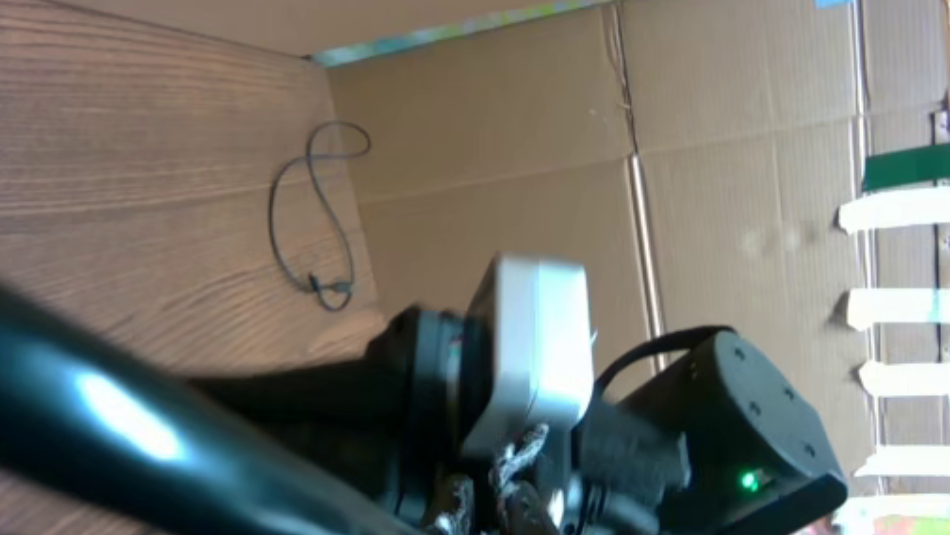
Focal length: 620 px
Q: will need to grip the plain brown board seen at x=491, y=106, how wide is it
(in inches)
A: About 8.1 in.
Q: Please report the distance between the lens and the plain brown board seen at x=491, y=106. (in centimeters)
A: About 91.0 cm.
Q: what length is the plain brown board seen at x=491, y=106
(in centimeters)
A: About 39.3 cm.
